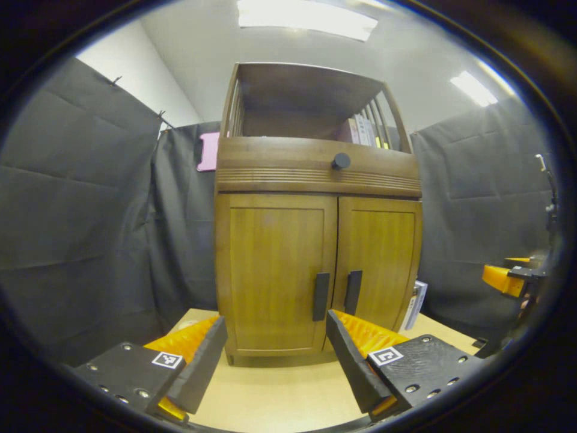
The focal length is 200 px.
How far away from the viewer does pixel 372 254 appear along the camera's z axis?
536 mm

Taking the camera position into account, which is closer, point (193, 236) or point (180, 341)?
point (180, 341)

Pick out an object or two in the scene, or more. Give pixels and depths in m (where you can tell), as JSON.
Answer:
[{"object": "cabinet", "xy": [317, 204], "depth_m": 0.520}, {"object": "pale wooden table", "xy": [280, 397]}, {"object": "round knob", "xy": [341, 160], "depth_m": 0.505}]

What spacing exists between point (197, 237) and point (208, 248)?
122 mm

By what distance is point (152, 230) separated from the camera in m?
1.172

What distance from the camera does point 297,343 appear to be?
0.497m

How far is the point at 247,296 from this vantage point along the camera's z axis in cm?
48.2

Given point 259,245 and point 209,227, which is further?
point 209,227

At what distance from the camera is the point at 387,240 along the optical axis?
0.547m

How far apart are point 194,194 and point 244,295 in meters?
1.079

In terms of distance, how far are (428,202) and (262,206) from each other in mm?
1144

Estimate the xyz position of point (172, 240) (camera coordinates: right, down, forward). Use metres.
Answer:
(-0.837, 0.201, 1.207)

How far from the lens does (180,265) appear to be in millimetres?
1204

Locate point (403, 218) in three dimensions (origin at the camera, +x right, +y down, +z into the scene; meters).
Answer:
(0.384, 0.006, 0.559)

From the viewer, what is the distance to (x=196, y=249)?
1242 millimetres

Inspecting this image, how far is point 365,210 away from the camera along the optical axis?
21.14 inches

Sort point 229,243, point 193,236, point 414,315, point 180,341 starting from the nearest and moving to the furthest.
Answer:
point 180,341 < point 229,243 < point 414,315 < point 193,236

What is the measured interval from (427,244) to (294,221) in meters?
1.018
